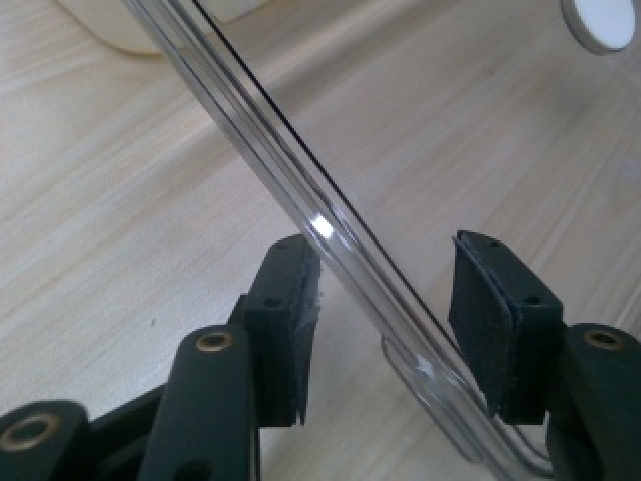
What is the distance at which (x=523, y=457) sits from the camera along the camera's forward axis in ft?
0.35

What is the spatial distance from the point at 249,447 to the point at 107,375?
3.66 inches

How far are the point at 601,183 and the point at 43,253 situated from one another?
0.21m

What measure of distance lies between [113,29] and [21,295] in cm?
10.0

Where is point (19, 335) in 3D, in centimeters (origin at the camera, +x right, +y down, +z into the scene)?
(-8.6, 2.7, 12.8)

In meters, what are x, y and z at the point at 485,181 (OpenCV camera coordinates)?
(0.066, -0.024, 0.171)

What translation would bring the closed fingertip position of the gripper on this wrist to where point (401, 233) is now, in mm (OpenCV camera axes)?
(14, -10, 43)

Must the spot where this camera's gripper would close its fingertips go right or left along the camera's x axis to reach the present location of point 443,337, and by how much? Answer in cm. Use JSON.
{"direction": "right", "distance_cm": 2.1}

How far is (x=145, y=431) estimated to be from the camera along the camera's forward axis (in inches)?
2.60

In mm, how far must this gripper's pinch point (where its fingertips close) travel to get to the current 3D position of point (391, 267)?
36

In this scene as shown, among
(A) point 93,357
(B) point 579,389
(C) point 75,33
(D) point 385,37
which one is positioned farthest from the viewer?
(D) point 385,37

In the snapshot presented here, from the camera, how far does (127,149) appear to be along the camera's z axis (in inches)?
6.22

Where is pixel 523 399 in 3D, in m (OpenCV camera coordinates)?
(0.036, 0.028, 0.075)

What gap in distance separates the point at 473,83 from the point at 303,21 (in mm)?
82

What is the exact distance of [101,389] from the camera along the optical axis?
0.12 meters

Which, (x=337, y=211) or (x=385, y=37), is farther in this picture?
(x=385, y=37)

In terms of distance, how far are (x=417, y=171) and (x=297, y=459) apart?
0.11 metres

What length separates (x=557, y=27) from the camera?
0.719 feet

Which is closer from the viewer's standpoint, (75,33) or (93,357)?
(93,357)

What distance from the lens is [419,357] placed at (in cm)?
12.4

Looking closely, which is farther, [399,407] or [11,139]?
[11,139]

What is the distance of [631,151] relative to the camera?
0.19 meters

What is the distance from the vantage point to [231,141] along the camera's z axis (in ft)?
0.53

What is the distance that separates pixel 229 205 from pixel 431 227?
0.07 m

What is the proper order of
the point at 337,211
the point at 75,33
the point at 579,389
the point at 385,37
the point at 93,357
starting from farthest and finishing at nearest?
the point at 385,37, the point at 75,33, the point at 337,211, the point at 93,357, the point at 579,389

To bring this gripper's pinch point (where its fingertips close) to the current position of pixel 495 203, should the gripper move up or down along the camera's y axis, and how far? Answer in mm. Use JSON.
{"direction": "up", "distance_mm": 22}

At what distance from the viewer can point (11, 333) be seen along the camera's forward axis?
0.13 m
